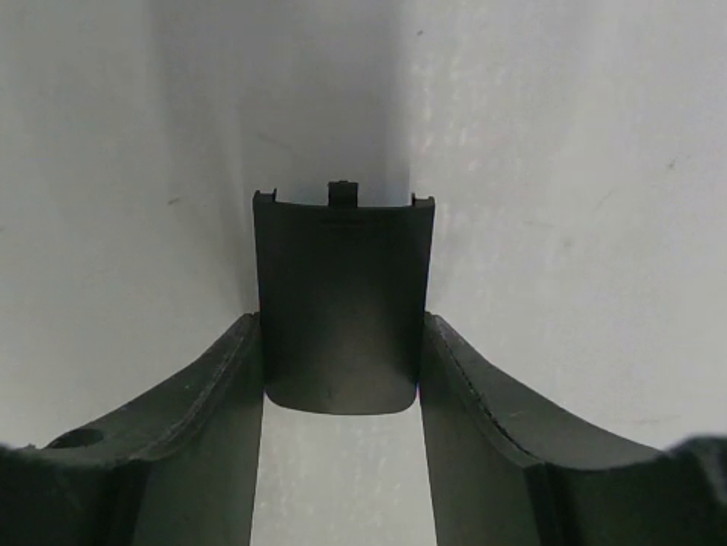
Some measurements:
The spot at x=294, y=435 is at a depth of 17 cm.
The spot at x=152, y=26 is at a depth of 12 cm.
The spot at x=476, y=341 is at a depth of 16 cm.
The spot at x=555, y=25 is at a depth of 13 cm.
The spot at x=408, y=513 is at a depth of 19 cm.
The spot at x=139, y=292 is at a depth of 15 cm.
